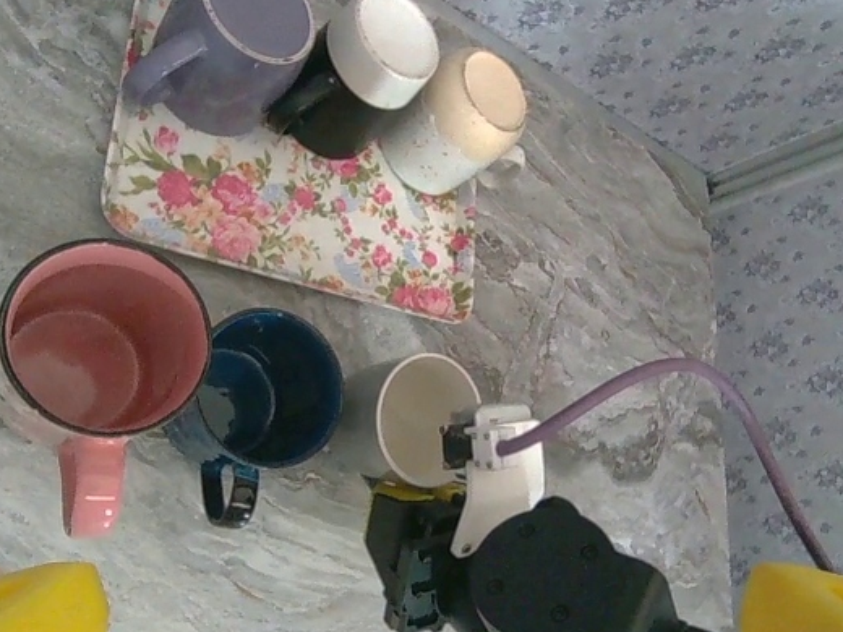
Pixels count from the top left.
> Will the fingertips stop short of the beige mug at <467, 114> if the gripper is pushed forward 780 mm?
no
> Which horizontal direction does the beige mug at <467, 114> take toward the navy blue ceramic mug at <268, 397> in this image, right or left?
left
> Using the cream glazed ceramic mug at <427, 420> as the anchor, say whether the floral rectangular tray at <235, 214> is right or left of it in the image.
left
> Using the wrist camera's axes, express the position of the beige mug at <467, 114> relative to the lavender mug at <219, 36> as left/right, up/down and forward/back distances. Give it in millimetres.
151 mm to the right; 5 mm down; 103 mm forward
